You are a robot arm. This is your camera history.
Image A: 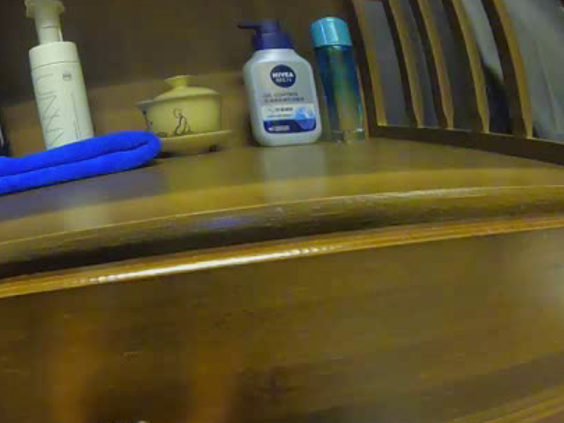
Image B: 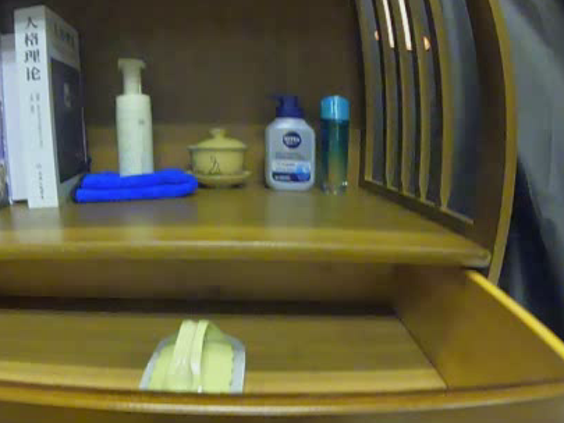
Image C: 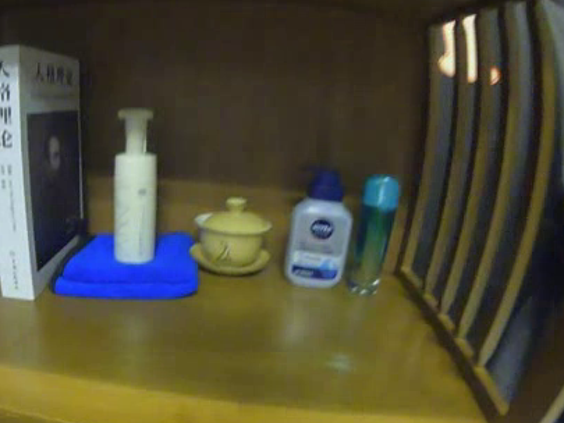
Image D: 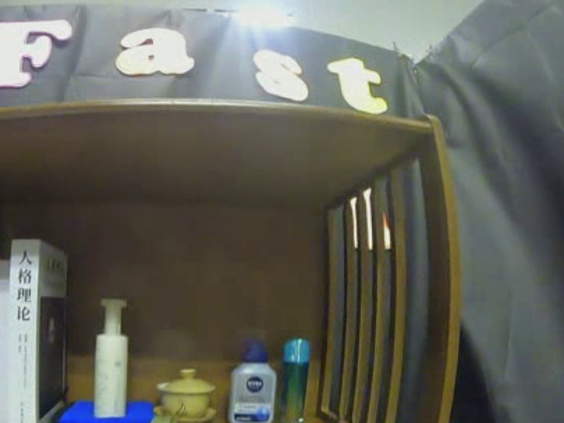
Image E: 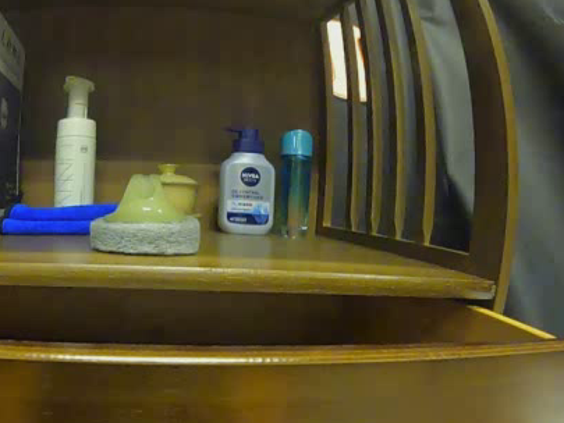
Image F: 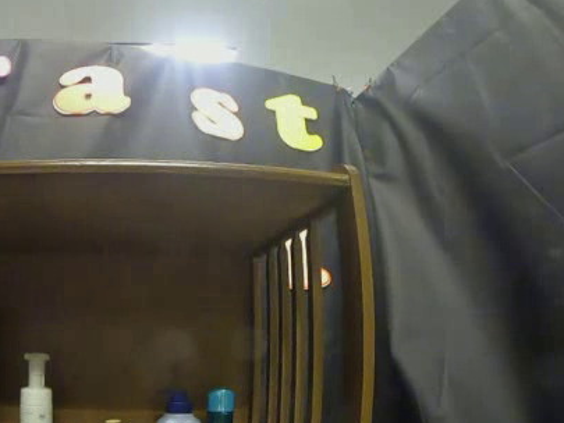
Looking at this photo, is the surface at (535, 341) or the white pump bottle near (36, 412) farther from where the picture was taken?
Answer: The surface at (535, 341).
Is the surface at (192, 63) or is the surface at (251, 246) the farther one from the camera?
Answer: The surface at (192, 63).
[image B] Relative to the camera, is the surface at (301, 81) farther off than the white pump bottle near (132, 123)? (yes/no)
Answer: Yes.
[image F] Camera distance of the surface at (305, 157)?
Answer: Roughly 165.6 cm.
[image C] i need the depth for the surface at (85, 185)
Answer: Roughly 51.9 cm.
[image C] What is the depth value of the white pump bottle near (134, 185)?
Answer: Roughly 43.0 cm.
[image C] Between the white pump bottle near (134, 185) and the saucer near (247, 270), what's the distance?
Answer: Roughly 15.0 cm.
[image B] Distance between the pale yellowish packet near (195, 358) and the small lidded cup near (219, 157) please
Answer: Roughly 31.9 cm.
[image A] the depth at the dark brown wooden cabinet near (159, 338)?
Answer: Roughly 12.4 cm.
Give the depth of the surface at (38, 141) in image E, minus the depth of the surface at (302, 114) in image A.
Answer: 11.5 cm.
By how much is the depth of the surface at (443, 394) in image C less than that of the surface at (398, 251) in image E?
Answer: 11.7 cm.
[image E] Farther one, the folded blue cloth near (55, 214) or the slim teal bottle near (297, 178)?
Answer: The slim teal bottle.
